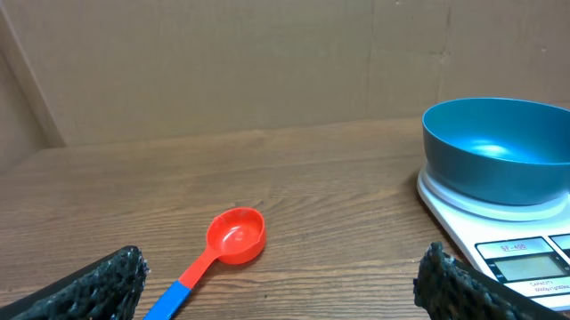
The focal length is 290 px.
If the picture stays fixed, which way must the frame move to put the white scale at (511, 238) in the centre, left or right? right
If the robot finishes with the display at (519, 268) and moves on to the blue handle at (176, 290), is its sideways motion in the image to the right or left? left
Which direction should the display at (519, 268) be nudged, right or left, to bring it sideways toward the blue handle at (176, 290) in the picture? left
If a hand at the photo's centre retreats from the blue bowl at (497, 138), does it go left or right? left
